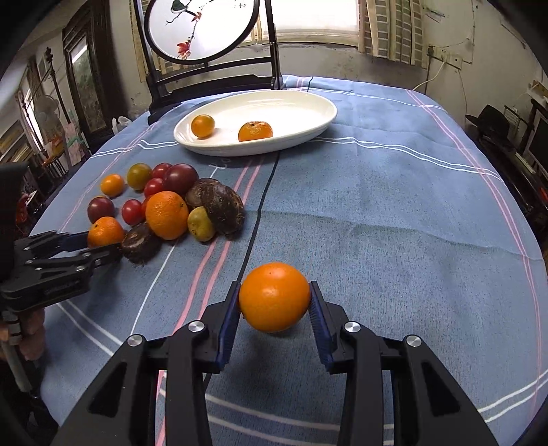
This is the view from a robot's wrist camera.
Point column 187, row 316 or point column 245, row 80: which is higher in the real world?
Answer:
Point column 245, row 80
